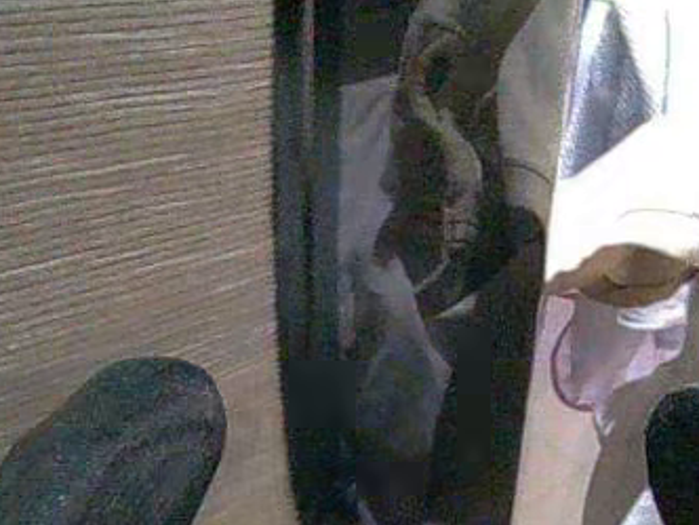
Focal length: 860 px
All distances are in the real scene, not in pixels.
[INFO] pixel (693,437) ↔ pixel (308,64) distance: 0.08m
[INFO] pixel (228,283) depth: 0.14m
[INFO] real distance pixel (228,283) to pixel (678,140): 0.19m
